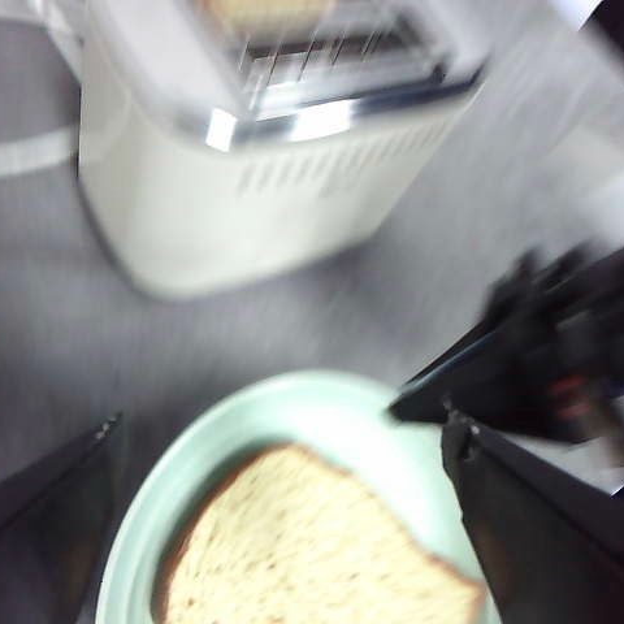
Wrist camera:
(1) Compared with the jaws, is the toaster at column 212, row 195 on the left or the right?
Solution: Left.
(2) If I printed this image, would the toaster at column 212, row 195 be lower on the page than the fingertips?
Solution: No.
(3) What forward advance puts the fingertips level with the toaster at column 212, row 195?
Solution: Something like 229 mm.
